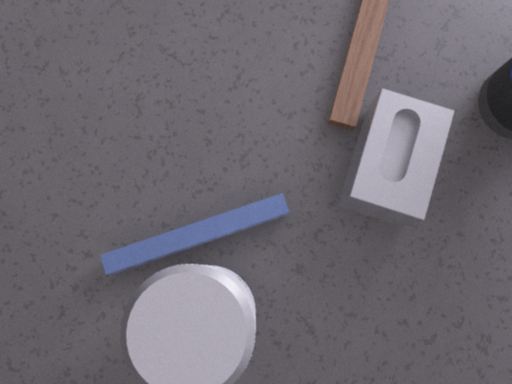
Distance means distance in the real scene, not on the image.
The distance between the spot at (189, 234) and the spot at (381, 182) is 5.3 inches.
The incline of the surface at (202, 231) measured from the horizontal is 0°.
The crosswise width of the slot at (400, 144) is 0.7 inches.
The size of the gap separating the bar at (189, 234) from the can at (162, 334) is 0.6 inches.
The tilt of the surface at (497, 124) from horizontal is 89°.
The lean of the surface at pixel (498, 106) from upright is 0°.
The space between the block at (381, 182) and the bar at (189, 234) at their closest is 1.5 inches.
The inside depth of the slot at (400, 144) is 0.4 inches.
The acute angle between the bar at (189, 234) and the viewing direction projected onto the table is 71°.
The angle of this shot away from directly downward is 9°.
